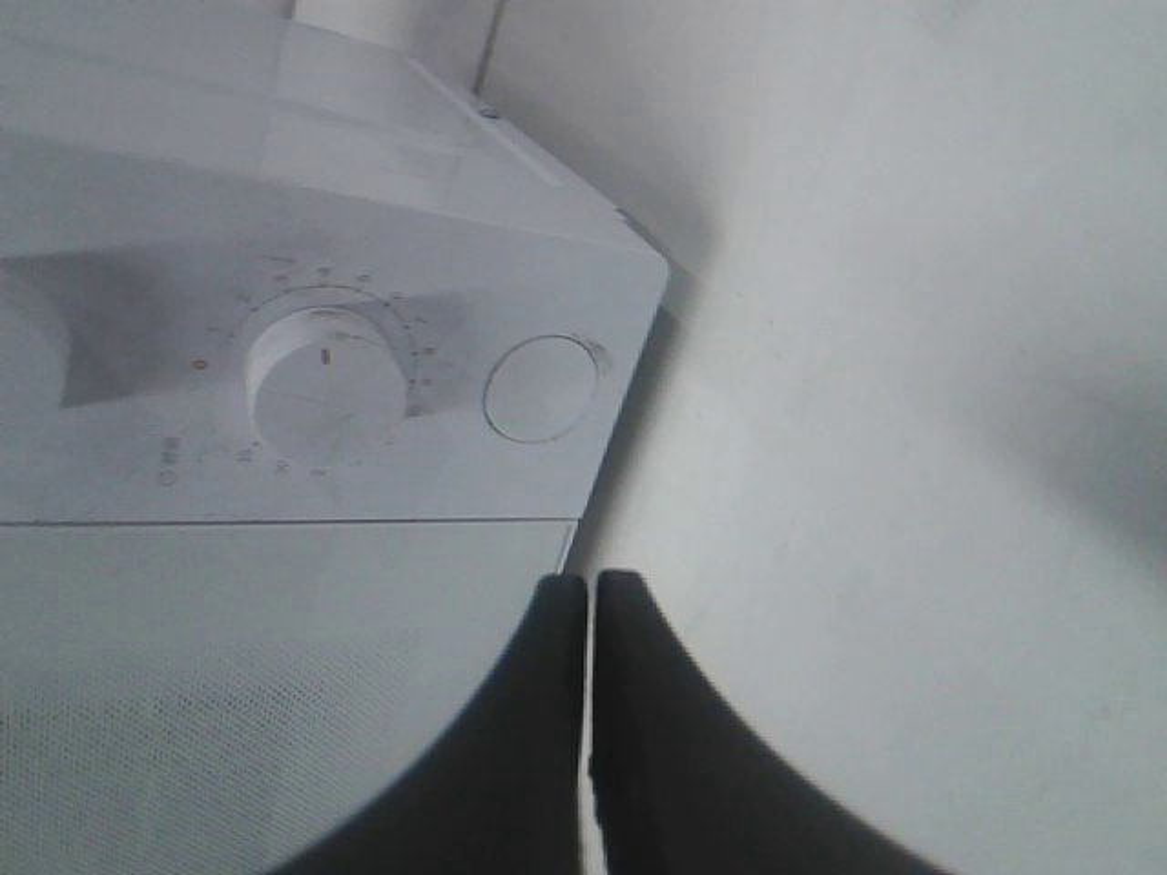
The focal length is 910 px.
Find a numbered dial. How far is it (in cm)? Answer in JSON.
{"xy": [325, 381], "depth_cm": 21.6}
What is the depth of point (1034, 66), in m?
0.183
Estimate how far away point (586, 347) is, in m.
0.260
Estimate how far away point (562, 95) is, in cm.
37.2
